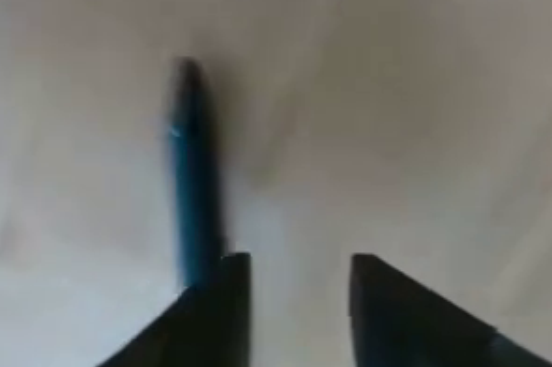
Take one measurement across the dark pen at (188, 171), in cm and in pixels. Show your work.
Physical span ≈ 1.1 cm
Opposite edges: (170, 173), (220, 169)
Span in the image = sqrt((220 - 170)^2 + (173 - 169)^2) = 50 px
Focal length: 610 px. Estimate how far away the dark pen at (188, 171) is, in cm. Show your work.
Distance from the camera = focal length * physical span / span in the image = 610 * 1.1 / 50 = 13.4 cm
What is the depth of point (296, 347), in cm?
14.1
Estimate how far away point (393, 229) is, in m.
0.127
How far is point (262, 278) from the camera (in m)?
0.135
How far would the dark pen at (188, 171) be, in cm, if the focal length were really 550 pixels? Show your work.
Distance from the camera = focal length * physical span / span in the image = 550 * 1.1 / 50 = 12.1 cm
